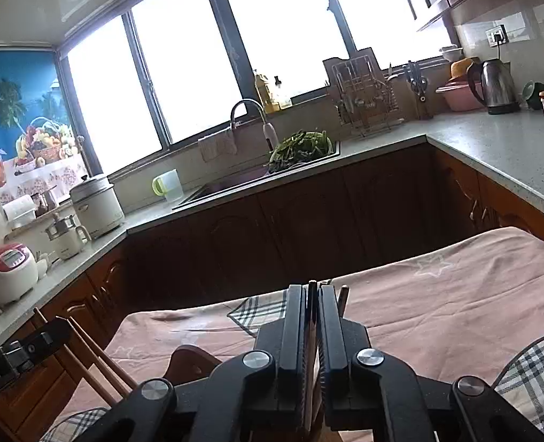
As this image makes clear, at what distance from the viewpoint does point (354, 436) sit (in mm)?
258

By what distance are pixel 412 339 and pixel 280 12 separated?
6.526 ft

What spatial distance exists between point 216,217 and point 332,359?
4.464 feet

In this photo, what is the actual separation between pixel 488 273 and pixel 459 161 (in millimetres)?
566

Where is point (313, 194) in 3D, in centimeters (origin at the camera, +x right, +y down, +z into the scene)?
(16.5, -10.3, 129.3)

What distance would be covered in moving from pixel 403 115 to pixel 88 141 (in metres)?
2.22

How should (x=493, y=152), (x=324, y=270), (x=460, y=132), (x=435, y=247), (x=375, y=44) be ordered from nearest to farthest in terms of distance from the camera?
(x=493, y=152) → (x=460, y=132) → (x=435, y=247) → (x=324, y=270) → (x=375, y=44)

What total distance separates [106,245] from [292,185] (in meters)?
0.89

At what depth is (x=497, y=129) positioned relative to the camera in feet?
2.75

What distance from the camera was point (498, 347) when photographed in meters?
0.27

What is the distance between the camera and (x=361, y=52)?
4.921 feet

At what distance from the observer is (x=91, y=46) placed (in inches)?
78.44

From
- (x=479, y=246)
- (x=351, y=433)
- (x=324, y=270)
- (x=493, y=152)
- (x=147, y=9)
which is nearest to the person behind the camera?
(x=351, y=433)

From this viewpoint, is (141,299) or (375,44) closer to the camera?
(141,299)

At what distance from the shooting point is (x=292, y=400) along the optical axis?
6.8cm

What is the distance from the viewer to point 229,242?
1.44 metres

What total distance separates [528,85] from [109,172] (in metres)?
2.62

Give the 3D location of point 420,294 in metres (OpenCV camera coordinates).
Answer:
(0.203, 0.104, 0.416)

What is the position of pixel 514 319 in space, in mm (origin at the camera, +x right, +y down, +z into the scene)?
(270, 116, 287)

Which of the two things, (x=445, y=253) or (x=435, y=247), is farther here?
(x=435, y=247)

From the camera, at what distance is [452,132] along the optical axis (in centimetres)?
98.7

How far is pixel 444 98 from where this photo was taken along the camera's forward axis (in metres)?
1.41

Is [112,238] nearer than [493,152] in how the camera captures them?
No
